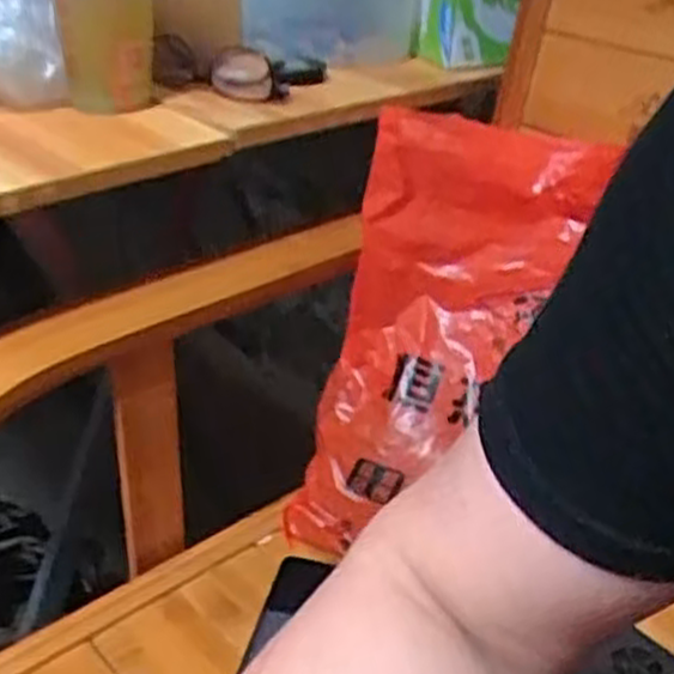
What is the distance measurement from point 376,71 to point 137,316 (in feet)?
1.02

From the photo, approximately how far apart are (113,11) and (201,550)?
1.337ft

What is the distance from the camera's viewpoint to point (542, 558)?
0.32m

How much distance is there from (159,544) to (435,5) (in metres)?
0.49

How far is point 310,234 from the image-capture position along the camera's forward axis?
736mm

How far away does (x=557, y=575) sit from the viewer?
0.32 m

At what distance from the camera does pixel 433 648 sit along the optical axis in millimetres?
339

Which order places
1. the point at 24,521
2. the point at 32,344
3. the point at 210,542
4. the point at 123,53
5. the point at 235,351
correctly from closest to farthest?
1. the point at 32,344
2. the point at 123,53
3. the point at 210,542
4. the point at 24,521
5. the point at 235,351

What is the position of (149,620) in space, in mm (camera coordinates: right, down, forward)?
(-134, 202, 677)

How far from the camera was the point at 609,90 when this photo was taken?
698 mm

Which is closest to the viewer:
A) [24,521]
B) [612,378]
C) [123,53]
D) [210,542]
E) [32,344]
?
[612,378]

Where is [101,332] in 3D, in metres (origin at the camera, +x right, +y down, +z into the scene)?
(-0.154, -0.003, 0.615)

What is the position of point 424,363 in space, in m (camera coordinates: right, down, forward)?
(0.067, 0.020, 0.731)

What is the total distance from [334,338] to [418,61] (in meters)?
0.62

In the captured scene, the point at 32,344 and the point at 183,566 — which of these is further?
the point at 183,566

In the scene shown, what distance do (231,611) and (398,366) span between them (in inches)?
8.74

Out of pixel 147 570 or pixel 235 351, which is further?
pixel 235 351

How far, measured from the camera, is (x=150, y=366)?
0.65 meters

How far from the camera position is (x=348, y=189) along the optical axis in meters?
1.30

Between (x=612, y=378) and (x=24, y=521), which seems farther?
(x=24, y=521)

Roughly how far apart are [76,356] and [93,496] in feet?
1.47

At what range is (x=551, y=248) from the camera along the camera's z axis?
71.2 centimetres

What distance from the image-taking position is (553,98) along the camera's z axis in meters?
0.73
